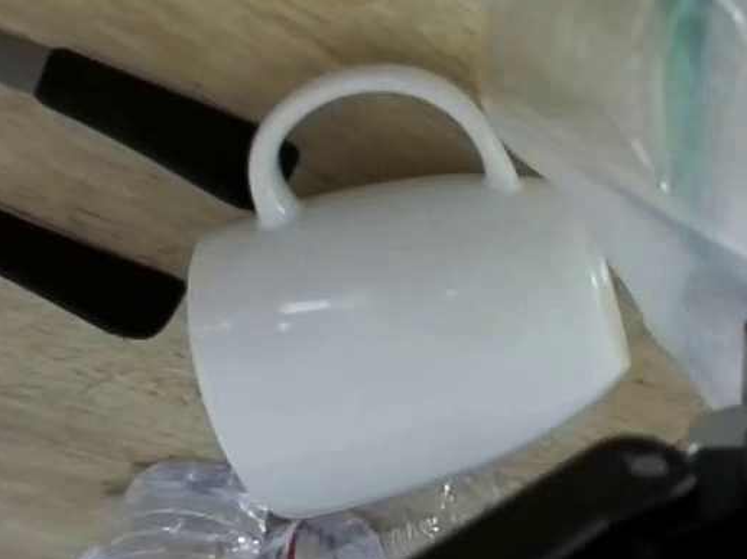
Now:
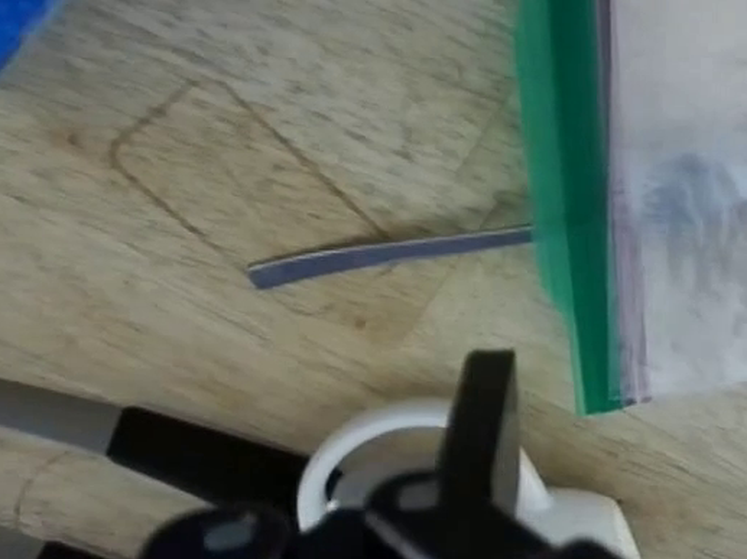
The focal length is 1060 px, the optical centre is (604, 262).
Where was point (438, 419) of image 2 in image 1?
[403, 91]
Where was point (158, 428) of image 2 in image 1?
[89, 78]
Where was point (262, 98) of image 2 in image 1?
out of view
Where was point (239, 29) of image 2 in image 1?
out of view
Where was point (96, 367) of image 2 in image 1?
out of view
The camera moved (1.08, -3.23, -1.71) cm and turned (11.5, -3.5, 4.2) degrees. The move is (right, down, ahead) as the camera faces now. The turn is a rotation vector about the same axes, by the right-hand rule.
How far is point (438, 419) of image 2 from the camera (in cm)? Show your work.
Match in image 1: (403, 91)
Lens distortion: small
Without the rotation = (403, 91) rotated by (-11.5, 3.5, -4.2) degrees = (467, 318)
Parallax in y = 318 - 419 = -101 px
Pixels from centre = 318 - 262 = 56 px
Depth = (focal length * move down - pixels from centre * move ahead) / parallax = (1060 * (-3.23) - 56 * (-1.71)) / (-101) = (-3423.8 - (-95.76)) / (-101) = -3328.04 / (-101) = 33.0 cm
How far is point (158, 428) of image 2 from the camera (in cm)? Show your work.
Match in image 1: (89, 78)
Lens distortion: small
Without the rotation = (89, 78) rotated by (-11.5, 3.5, -4.2) degrees = (168, 329)
Parallax in y = 329 - 428 = -99 px
Pixels from centre = 329 - 262 = 67 px
Depth = (focal length * move down - pixels from centre * move ahead) / parallax = (1060 * (-3.23) - 67 * (-1.71)) / (-99) = (-3423.8 - (-114.57)) / (-99) = -3309.23 / (-99) = 33.4 cm
